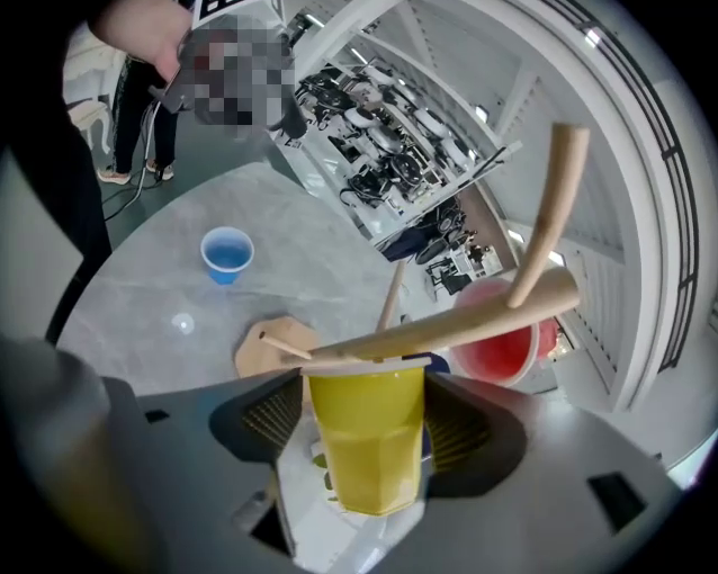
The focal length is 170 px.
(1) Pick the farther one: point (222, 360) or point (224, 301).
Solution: Seen from the camera, of point (222, 360) and point (224, 301) the further one is point (224, 301).
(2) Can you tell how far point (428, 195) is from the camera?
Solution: In camera coordinates, point (428, 195) has a depth of 136.3 cm.
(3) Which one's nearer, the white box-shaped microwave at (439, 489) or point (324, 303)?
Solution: There isn't a white box-shaped microwave in this view.
